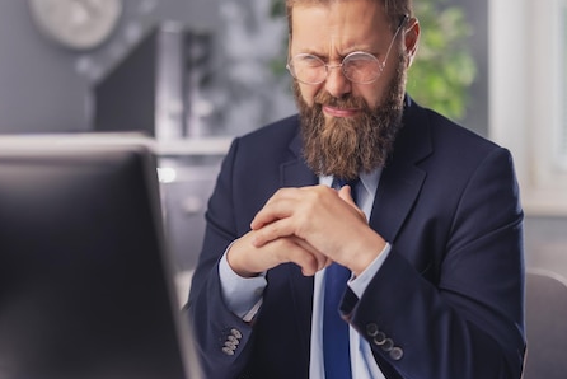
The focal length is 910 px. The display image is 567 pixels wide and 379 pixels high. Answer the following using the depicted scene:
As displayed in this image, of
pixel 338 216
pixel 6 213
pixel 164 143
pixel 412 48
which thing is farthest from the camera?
pixel 164 143

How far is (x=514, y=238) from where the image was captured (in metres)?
1.45

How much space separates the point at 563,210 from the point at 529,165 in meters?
0.28

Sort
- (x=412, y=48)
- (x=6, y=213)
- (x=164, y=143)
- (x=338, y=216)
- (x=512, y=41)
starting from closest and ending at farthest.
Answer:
(x=6, y=213) < (x=338, y=216) < (x=412, y=48) < (x=164, y=143) < (x=512, y=41)

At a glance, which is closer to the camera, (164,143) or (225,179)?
(225,179)

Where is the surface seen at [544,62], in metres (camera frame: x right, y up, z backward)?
(1.07, 0.52, -3.74)

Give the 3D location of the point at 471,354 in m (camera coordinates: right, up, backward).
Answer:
(0.27, -0.24, -1.31)

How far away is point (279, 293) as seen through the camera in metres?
1.56

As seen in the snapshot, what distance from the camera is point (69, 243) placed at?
34.4 inches

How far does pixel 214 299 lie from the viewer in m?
1.41

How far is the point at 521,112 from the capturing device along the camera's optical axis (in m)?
3.77

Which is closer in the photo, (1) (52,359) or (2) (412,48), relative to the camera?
(1) (52,359)

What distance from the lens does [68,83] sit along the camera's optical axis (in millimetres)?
3221

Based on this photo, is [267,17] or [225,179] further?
[267,17]

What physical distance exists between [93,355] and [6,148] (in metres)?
0.22

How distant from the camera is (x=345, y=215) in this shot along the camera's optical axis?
1298mm

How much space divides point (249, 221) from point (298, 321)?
20 cm

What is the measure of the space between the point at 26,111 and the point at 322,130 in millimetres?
1814

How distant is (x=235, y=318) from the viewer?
1.41 metres

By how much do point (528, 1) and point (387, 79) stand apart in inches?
97.4

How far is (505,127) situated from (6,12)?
1990 mm

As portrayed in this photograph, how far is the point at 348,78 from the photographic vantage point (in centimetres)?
149

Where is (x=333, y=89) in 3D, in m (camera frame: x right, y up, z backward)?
(0.08, 0.16, -1.48)
